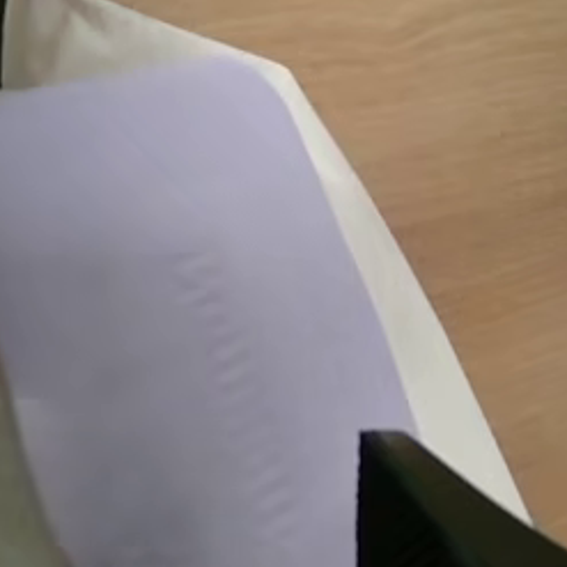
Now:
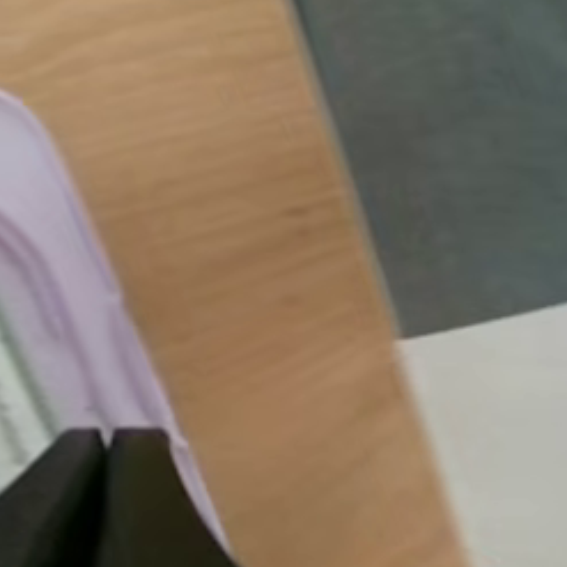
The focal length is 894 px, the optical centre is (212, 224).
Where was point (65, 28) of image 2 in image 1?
[425, 13]
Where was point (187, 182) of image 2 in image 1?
[516, 137]
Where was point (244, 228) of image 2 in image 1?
[559, 177]
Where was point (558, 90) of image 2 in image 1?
out of view
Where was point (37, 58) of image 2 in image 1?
[407, 35]
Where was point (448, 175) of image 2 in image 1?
out of view
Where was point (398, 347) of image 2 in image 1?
out of view
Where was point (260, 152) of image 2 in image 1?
out of view
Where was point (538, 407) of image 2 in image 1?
out of view
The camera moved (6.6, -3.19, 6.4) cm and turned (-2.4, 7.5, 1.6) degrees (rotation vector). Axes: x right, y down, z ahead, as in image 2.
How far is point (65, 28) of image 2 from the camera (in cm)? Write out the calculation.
In image 1: (425, 13)
Lens distortion: small
Corrected for the turn = (425, 13) rotated by (2.4, -7.5, -1.6) degrees = (300, -26)
Disparity in x = 300 - 65 = 235 px
Pixels from centre = 300 - 212 = 88 px
Depth = (focal length × move right - pixels from centre × move ahead) / disparity = (894 × 6.6 - 88 × 6.4) / 235 = (5900.4 - 563.2) / 235 = 5337.2 / 235 = 22.7 cm
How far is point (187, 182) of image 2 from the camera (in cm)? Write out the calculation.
In image 1: (516, 137)
Lens distortion: small
Corrected for the turn = (516, 137) rotated by (2.4, -7.5, -1.6) degrees = (389, 96)
Disparity in x = 389 - 187 = 202 px
Pixels from centre = 389 - 212 = 177 px
Depth = (focal length × move right - pixels from centre × move ahead) / disparity = (894 × 6.6 - 177 × 6.4) / 202 = (5900.4 - 1132.8) / 202 = 4767.6 / 202 = 23.6 cm
